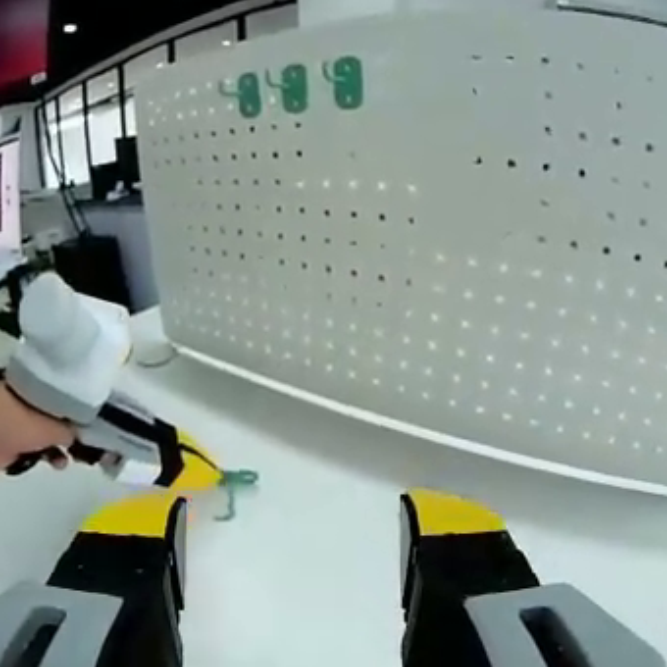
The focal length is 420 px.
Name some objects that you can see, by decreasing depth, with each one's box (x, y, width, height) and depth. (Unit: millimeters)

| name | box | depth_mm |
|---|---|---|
| black monitor | [116, 137, 25, 49] | 2613 |
| black monitor | [90, 163, 32, 37] | 2580 |
| green plastic hook | [218, 73, 45, 47] | 351 |
| green plastic hook | [216, 469, 43, 53] | 325 |
| green plastic hook | [265, 63, 43, 51] | 324 |
| green plastic hook | [324, 55, 41, 55] | 294 |

